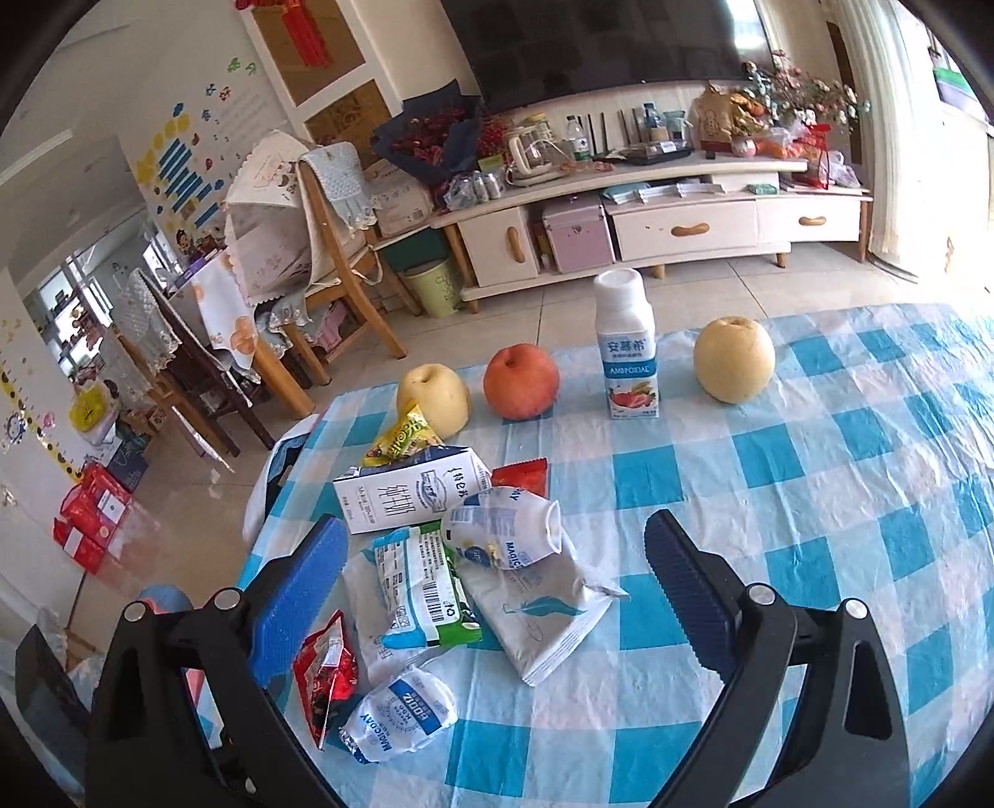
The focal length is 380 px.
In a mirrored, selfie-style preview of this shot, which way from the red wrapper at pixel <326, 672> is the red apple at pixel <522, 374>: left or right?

left

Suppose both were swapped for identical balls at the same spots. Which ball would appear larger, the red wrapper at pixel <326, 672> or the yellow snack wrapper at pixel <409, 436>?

the red wrapper

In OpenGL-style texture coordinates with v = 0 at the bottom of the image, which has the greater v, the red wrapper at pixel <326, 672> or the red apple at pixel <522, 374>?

the red apple

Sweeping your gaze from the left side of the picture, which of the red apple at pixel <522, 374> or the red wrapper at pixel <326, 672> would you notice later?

the red apple

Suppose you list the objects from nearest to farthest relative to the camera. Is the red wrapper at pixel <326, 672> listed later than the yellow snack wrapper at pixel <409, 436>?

no

